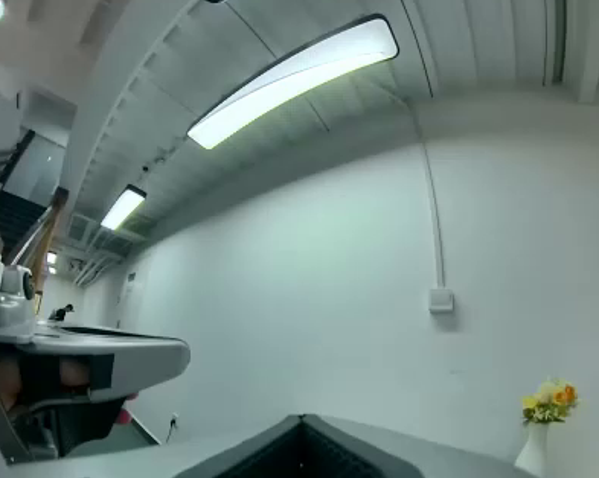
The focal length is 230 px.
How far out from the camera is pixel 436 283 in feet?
2.640

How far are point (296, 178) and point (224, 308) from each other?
0.962 meters

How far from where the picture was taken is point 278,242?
1.372 meters

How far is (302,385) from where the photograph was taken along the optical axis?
906 mm

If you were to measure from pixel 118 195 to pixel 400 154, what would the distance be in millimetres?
2775

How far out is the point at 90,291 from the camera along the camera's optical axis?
3756 millimetres

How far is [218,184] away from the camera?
212.4 centimetres

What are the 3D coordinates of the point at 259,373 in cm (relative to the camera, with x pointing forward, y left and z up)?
(105.7, 21.5, -70.0)

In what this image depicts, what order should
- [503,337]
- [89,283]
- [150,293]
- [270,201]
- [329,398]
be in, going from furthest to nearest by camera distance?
[89,283] → [150,293] → [270,201] → [329,398] → [503,337]

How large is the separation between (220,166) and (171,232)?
0.941 m

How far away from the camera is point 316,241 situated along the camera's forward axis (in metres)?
1.218

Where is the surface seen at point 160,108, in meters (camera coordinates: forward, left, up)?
(1.527, 0.994, 1.003)

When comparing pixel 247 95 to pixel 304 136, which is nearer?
pixel 247 95

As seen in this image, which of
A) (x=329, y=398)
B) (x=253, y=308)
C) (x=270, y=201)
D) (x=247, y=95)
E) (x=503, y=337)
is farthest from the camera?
(x=270, y=201)

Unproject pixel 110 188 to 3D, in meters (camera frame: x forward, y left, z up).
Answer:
(2.185, 2.048, 0.665)

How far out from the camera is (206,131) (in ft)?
4.205

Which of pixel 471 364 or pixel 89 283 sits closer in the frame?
pixel 471 364

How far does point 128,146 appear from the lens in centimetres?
178.5

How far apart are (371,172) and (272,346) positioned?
1.052 meters

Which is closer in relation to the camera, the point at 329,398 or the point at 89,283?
the point at 329,398

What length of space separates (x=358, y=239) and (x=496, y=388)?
0.833 m

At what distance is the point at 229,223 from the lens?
1761 millimetres

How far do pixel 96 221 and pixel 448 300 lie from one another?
12.362 ft
